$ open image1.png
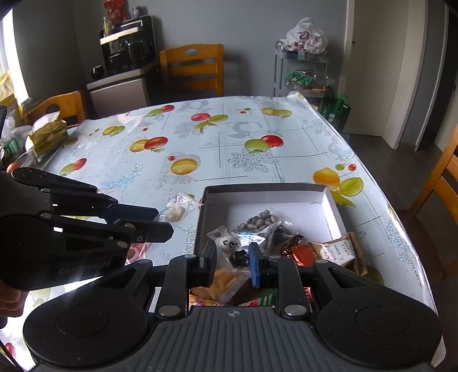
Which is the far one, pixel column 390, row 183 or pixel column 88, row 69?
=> pixel column 390, row 183
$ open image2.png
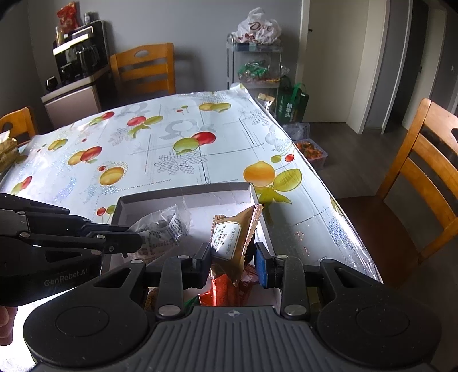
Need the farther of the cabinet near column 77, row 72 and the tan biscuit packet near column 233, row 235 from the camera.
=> the cabinet
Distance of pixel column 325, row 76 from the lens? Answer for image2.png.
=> 166.9 cm
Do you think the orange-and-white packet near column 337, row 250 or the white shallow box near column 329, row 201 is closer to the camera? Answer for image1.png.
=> the orange-and-white packet
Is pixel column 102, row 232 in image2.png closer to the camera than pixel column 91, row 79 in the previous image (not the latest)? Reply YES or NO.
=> YES
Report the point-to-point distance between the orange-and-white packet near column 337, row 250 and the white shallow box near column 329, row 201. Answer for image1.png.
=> 10.6 cm
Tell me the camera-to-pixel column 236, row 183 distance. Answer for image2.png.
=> 29.3 cm
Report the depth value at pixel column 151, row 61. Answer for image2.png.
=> 114.2 cm
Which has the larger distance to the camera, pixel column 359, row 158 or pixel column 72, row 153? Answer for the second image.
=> pixel column 359, row 158
